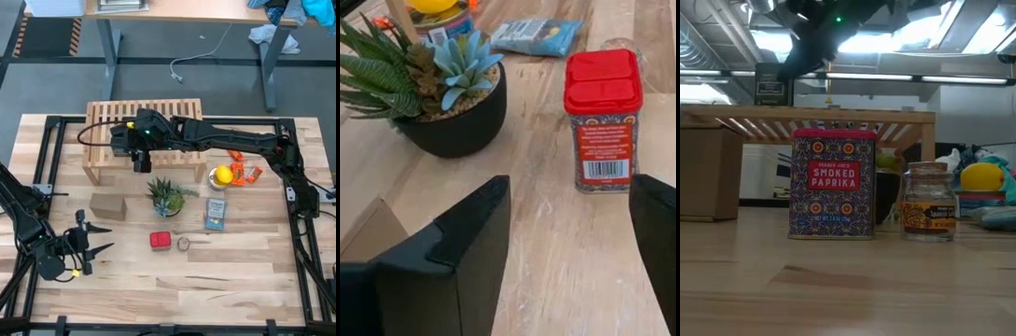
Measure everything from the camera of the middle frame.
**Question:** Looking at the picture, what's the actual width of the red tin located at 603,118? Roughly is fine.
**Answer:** 4 centimeters

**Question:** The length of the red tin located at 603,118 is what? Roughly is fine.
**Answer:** 10 centimeters

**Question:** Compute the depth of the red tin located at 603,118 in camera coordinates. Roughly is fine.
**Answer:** 23 centimeters

